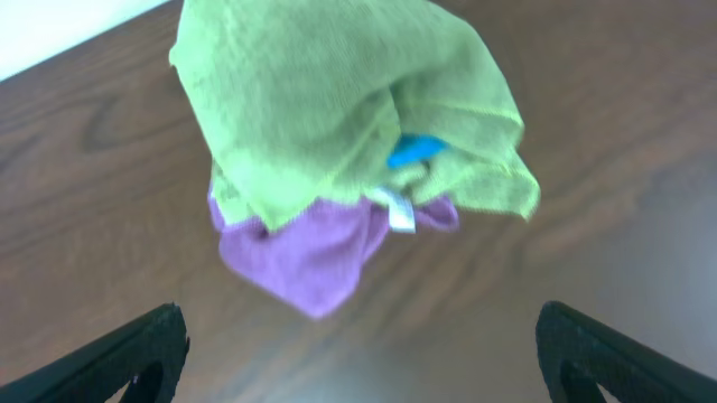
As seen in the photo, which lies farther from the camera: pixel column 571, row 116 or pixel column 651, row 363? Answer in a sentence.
Pixel column 571, row 116 is deeper.
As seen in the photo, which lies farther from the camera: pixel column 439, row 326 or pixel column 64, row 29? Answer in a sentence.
Pixel column 64, row 29 is deeper.
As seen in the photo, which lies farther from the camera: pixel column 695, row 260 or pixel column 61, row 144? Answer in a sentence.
Pixel column 61, row 144 is deeper.
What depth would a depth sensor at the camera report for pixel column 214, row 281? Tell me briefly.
Estimated at 0.290 m.
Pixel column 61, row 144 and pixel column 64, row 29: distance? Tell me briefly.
Estimated: 0.104 m.
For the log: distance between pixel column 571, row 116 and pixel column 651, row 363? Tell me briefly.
approx 0.275 m
